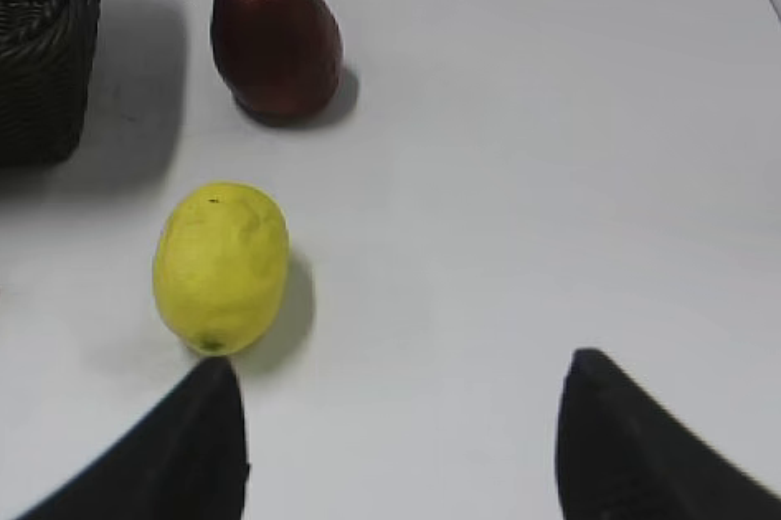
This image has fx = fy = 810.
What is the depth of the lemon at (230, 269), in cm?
31.0
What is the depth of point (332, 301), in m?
0.360
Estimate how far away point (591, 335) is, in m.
0.351
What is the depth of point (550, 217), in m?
0.388
